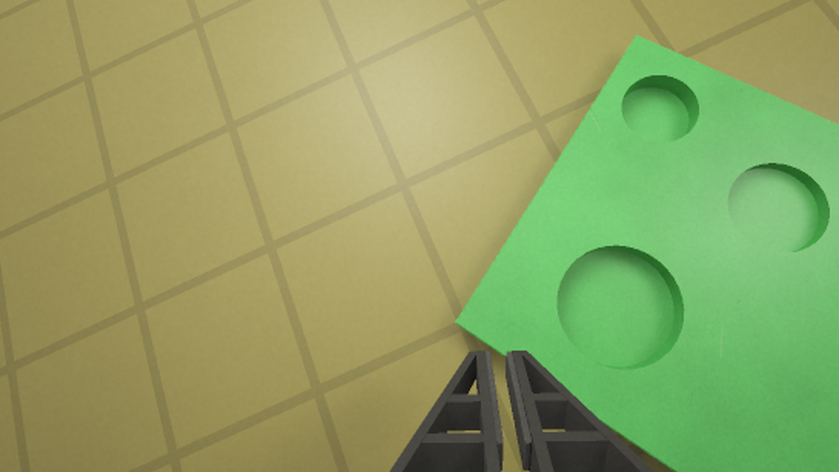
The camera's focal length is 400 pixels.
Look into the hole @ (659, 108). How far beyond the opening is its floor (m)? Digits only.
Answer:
0.008
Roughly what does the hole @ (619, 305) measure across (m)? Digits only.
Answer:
0.040
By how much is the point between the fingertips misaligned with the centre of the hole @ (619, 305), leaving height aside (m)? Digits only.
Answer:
0.042
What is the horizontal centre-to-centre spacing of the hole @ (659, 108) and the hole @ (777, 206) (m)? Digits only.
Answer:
0.050
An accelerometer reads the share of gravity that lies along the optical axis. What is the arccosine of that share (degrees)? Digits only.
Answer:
16
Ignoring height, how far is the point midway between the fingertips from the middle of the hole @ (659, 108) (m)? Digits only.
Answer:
0.102
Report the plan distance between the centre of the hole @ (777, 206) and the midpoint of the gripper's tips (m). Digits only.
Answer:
0.103
